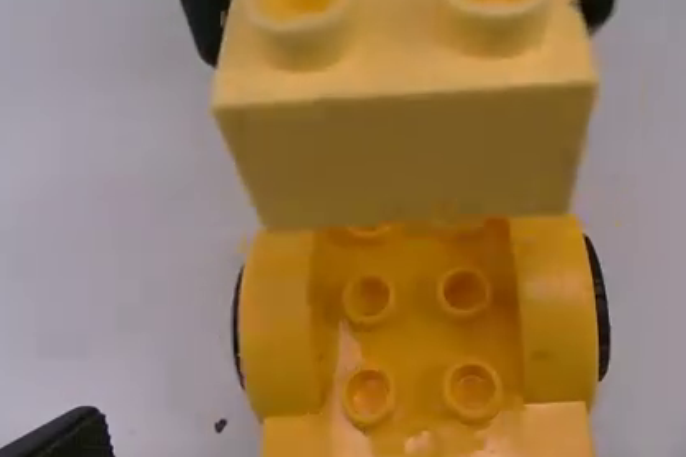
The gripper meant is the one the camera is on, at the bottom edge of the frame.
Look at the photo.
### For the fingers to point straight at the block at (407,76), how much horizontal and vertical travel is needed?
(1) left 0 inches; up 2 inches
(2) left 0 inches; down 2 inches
(1) left 0 inches; up 2 inches

